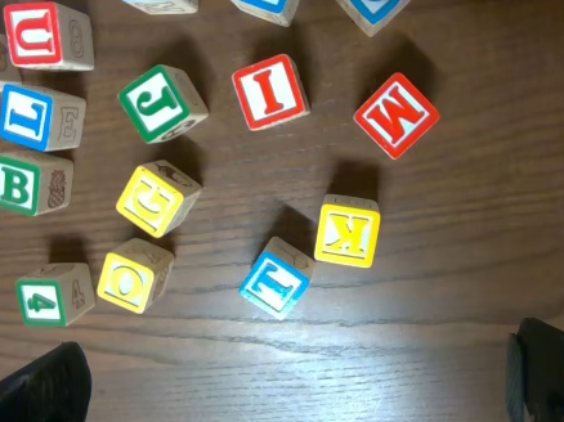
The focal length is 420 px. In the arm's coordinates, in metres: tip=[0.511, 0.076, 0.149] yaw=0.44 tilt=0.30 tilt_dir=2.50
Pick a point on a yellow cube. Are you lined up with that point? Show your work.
Yellow cube: at (350, 216)
Going straight down, the gripper lands at: (323, 242)
Error right in the picture ≈ 0.014 m
Error up in the picture ≈ 0.013 m
Picture right, in the arm's axes = (cos(yaw), sin(yaw)) = (cos(0.44), sin(0.44)) = (0.905, 0.426)
Picture up, in the arm's axes = (-sin(yaw), cos(yaw)) = (-0.426, 0.905)
Move = error right × picture right + error up × picture up = 0.014 × (0.905, 0.426) + 0.013 × (-0.426, 0.905) = (0.007, 0.018) m
Goal = tip + move = (0.511, 0.076) + (0.007, 0.018) = (0.518, 0.094) m
Distance to move = √(0.007² + 0.018²) = 0.019 m
Lined up (within 0.02 m)? 0.019 < 0.02, so yes
